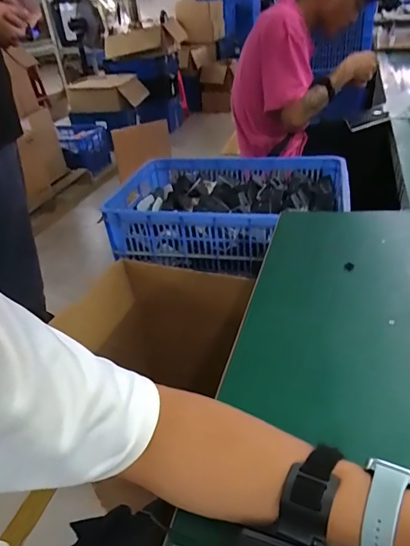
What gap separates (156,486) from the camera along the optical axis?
34.1cm

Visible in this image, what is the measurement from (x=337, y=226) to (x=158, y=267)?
0.44 m

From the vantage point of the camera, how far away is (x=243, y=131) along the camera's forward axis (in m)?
1.55

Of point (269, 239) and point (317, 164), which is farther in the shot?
point (317, 164)

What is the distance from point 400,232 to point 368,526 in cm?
55.2

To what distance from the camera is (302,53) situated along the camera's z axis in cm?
136.4

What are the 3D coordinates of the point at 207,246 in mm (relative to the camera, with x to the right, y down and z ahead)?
(6, -61, 1008)

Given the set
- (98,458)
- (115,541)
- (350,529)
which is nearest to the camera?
(350,529)

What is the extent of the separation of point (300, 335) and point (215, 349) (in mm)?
421

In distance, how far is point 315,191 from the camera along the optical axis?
1103 mm

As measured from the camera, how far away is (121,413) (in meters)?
0.32

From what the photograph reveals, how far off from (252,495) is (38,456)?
15.6 centimetres

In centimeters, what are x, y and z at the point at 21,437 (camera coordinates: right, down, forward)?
(-11.6, 10.4, 25.8)

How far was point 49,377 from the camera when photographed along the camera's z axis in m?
0.28

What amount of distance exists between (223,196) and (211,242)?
220mm

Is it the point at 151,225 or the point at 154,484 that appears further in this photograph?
the point at 151,225

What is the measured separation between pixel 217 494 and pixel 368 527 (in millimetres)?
113

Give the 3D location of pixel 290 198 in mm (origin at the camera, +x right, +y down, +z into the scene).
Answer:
(215, -184, 1052)

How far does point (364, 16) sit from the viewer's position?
89.00 inches

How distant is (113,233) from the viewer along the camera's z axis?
105.7 centimetres

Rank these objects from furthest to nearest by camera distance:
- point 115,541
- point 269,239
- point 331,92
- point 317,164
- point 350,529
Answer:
1. point 331,92
2. point 317,164
3. point 269,239
4. point 115,541
5. point 350,529

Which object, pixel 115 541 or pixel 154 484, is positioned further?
pixel 115 541

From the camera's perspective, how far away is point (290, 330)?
62.8 cm
